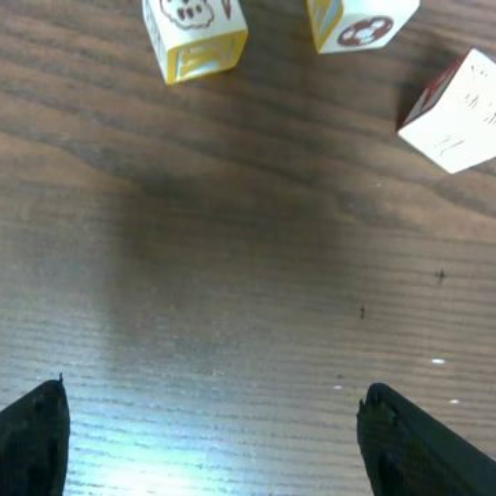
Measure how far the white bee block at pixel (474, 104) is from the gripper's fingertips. 0.146 m.
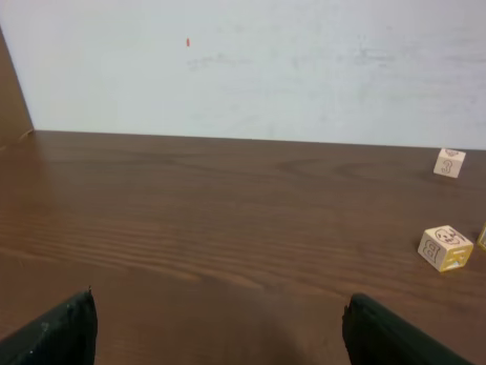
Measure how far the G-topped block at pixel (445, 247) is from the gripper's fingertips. 0.304 m.
